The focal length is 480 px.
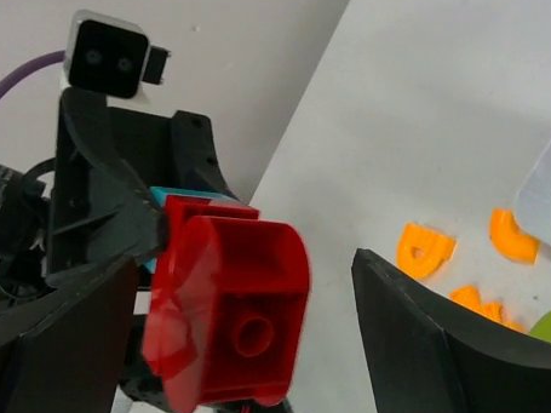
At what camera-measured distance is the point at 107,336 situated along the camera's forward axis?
11.9 cm

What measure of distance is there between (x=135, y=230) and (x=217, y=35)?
0.56 metres

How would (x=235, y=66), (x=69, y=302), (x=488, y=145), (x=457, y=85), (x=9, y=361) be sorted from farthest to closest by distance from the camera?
(x=235, y=66), (x=457, y=85), (x=488, y=145), (x=69, y=302), (x=9, y=361)

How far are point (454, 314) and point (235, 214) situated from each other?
9.5 centimetres

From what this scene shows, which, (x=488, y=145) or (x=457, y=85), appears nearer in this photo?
(x=488, y=145)

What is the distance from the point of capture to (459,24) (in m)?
0.42

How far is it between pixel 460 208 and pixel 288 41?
45.1cm

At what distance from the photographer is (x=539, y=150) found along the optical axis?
308 millimetres

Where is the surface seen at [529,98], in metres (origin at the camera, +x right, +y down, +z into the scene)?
(0.173, -0.073, 0.328)

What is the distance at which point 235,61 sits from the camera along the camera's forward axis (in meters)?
0.69

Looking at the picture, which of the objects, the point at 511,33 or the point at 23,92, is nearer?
the point at 511,33

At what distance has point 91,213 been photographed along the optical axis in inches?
8.62

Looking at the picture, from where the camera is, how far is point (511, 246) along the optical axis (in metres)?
0.29

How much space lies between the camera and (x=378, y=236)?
0.42m

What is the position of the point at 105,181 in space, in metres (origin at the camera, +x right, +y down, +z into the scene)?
(-0.075, -0.011, 0.210)

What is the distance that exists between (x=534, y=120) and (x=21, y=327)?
0.33 meters

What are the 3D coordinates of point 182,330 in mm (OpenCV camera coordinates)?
(-28, 37, 144)

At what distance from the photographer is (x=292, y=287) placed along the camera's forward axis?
139 millimetres

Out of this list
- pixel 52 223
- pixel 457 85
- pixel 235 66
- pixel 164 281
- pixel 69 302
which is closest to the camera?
pixel 69 302

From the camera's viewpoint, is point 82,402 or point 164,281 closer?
point 82,402

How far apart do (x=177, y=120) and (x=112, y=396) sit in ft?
0.58

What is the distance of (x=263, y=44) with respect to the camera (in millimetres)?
698

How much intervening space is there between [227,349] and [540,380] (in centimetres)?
9.6
